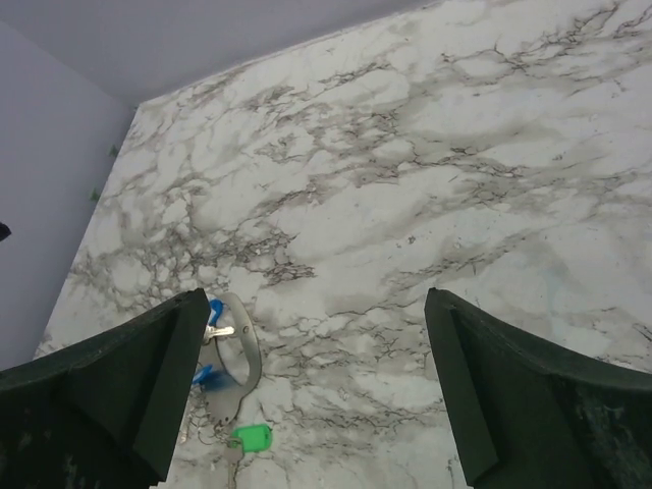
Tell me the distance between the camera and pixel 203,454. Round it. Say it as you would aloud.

Forty centimetres.

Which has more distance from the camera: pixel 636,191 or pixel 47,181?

Pixel 47,181.

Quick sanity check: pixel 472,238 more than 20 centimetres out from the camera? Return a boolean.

True

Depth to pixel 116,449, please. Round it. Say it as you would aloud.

Nine centimetres.

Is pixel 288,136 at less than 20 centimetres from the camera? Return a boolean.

False

